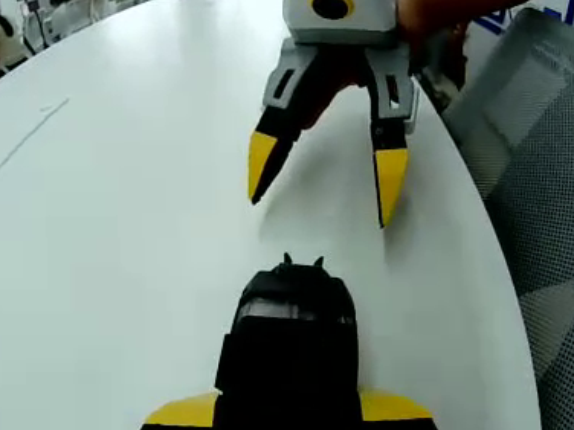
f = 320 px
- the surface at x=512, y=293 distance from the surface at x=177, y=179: 29 centimeters
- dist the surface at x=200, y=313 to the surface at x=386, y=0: 23 centimeters
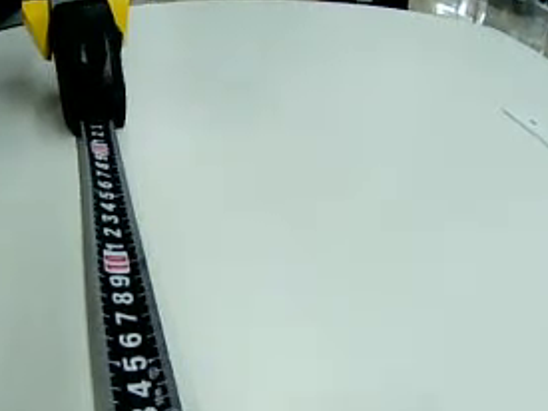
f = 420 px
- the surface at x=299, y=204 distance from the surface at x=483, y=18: 586 centimeters
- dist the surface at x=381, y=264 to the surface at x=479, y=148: 19 centimeters
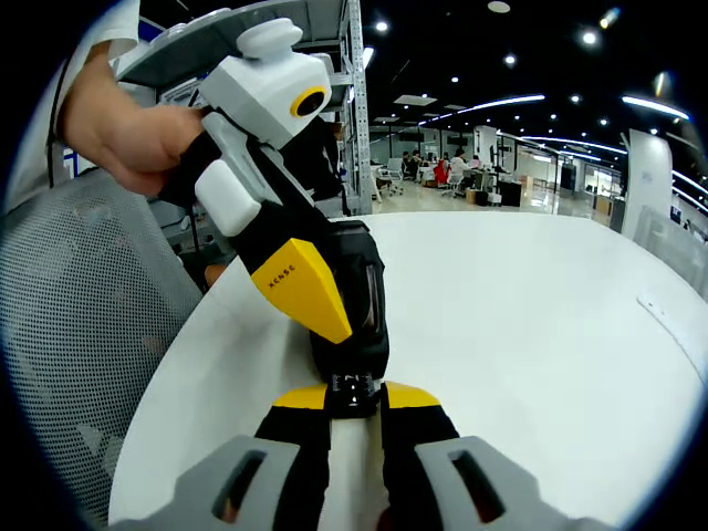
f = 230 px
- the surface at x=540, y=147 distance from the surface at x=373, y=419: 740 centimeters
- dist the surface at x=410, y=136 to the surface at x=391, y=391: 625 centimeters
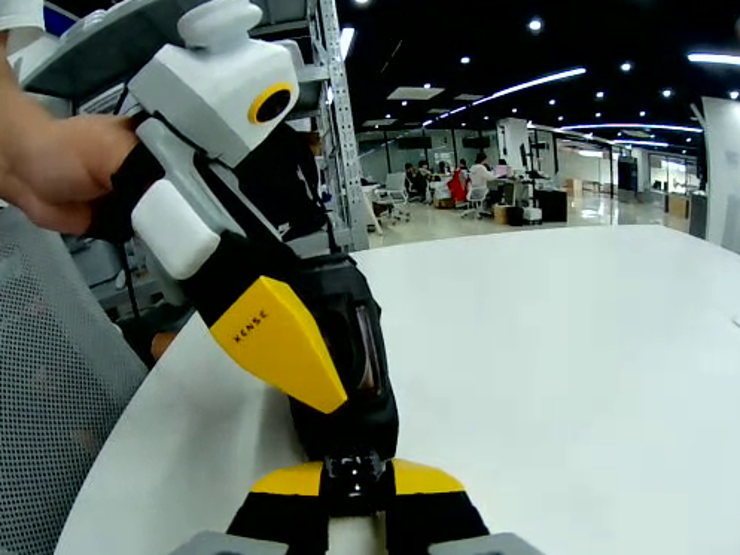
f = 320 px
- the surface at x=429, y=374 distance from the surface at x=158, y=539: 18 centimeters
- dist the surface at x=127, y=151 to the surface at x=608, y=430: 26 centimeters
